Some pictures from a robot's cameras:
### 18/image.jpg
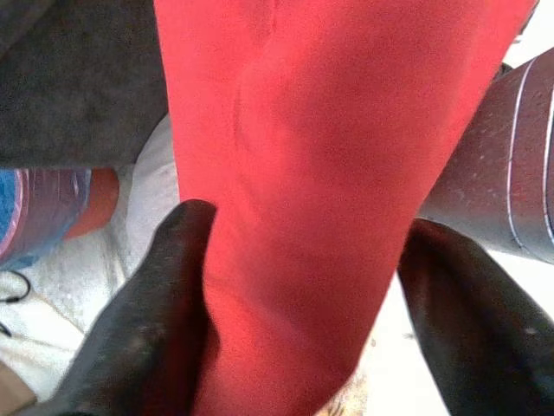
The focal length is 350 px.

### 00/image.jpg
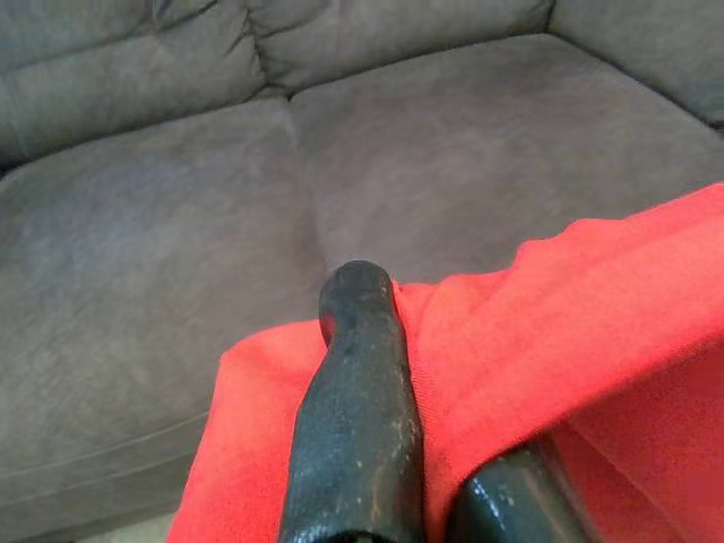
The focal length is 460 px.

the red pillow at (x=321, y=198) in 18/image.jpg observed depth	6 centimetres
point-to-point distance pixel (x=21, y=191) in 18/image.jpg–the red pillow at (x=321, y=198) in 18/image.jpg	55 centimetres
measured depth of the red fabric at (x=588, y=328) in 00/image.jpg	6 centimetres
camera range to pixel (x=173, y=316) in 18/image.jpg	6 centimetres
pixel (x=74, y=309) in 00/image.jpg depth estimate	46 centimetres
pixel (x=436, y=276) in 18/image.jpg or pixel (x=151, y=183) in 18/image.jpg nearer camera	pixel (x=436, y=276) in 18/image.jpg
